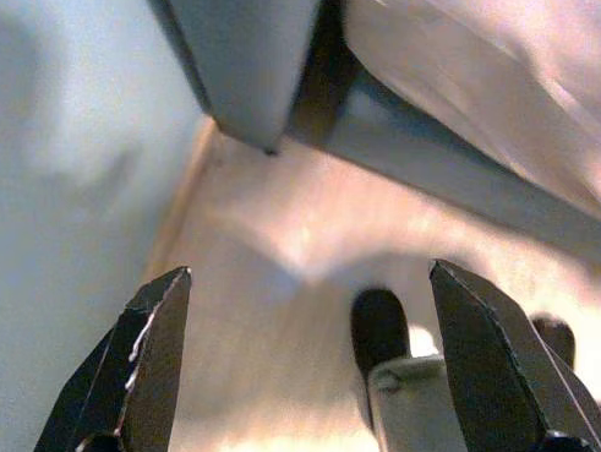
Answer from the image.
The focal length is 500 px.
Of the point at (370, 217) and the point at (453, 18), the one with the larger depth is the point at (370, 217).
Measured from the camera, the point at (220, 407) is 65.1 centimetres away.
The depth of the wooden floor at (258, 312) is 65.9 centimetres.
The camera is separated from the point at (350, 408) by 65.2 centimetres.
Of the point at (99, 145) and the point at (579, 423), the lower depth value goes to the point at (579, 423).
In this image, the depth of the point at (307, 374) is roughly 65.4 centimetres.
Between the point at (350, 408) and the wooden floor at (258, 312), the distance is 16.9 centimetres.
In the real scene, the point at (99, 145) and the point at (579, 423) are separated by 32.7 centimetres, point to point.
